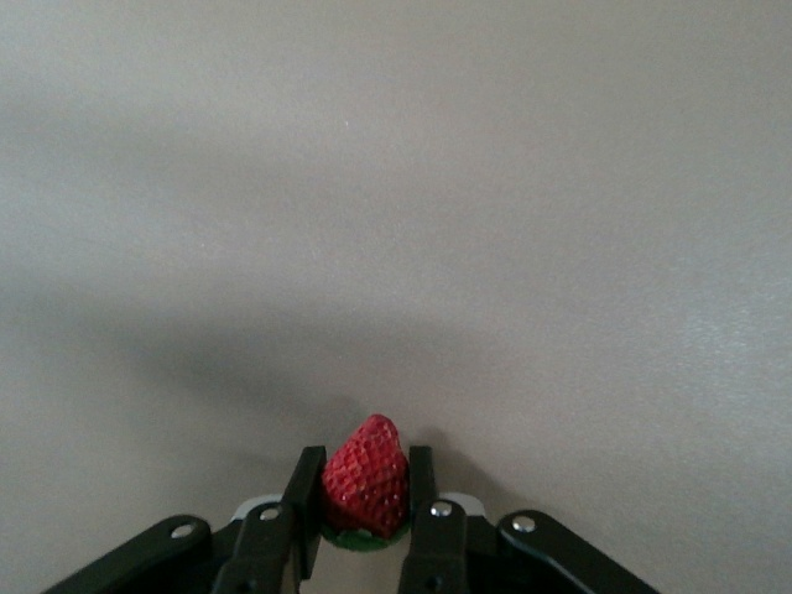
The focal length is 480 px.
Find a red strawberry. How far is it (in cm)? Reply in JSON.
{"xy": [364, 477], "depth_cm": 13.8}
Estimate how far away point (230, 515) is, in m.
0.189
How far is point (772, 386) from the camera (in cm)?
14.7
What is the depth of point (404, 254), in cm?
18.3
